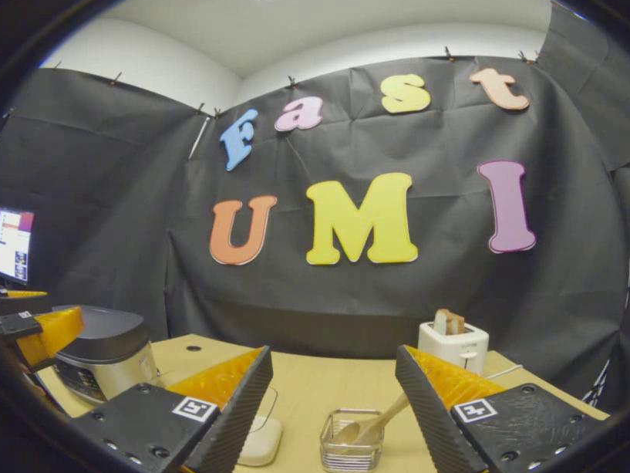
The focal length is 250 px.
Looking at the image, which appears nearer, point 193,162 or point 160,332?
point 160,332

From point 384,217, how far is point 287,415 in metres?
0.633

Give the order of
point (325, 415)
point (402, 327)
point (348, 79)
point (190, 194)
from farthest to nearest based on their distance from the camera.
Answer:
1. point (190, 194)
2. point (348, 79)
3. point (402, 327)
4. point (325, 415)

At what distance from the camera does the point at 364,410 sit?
0.373 meters

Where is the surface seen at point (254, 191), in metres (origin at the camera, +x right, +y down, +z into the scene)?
(-0.245, -0.210, 1.008)

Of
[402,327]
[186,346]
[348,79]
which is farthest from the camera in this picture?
[348,79]

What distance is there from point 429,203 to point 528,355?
619mm

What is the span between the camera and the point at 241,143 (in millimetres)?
1146

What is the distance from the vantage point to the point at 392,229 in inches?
27.92

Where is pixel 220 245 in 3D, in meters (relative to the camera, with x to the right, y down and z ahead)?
(-0.393, 0.036, 1.003)

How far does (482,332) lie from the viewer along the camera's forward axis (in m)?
0.413

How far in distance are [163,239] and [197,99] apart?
1.270m

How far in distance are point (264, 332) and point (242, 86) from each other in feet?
7.650

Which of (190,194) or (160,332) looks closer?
(160,332)

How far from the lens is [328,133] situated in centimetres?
90.9

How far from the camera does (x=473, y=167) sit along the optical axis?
24.81 inches

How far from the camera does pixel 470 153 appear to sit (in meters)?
0.641

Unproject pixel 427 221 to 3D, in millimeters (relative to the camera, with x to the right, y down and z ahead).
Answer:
(315, -52, 667)

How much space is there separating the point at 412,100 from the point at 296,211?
64.5 centimetres

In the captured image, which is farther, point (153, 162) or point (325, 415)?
point (153, 162)

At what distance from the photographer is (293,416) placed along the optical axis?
367 millimetres

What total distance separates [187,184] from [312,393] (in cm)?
123.1

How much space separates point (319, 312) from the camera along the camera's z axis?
753mm
